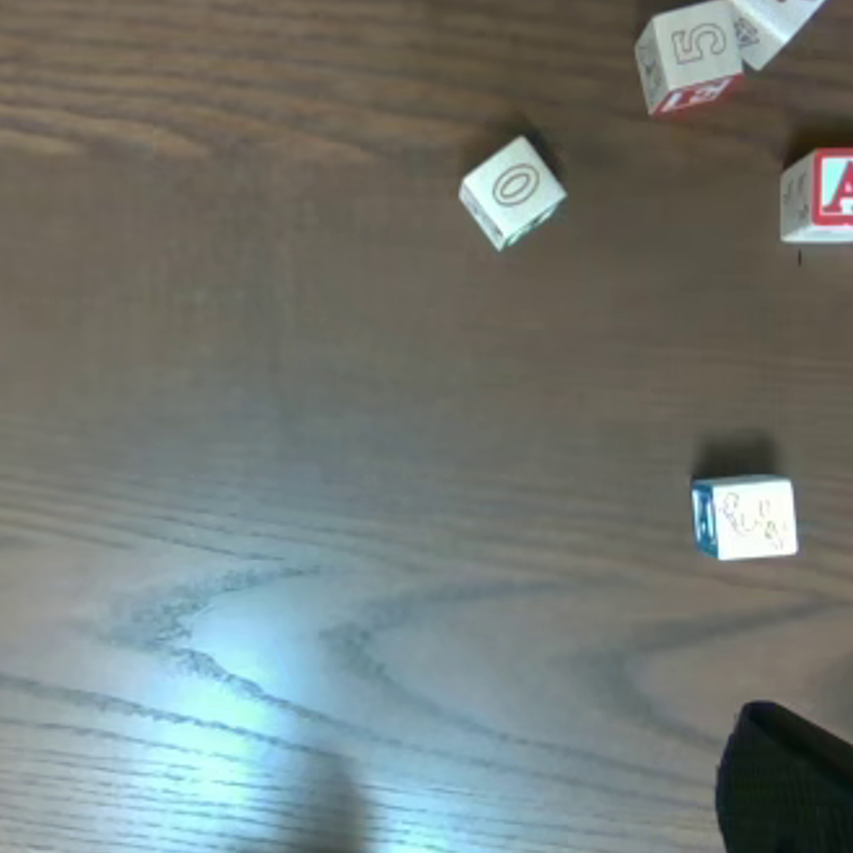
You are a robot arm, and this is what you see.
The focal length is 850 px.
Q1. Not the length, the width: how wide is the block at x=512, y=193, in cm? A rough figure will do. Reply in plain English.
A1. The block at x=512, y=193 measures 3 cm across.

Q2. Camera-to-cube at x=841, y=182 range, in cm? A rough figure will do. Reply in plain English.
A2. In this image, the depth of the cube at x=841, y=182 is roughly 32 cm.

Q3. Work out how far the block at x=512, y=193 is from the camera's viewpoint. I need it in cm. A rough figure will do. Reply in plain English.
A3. The block at x=512, y=193 lies at roughly 34 cm from the camera.

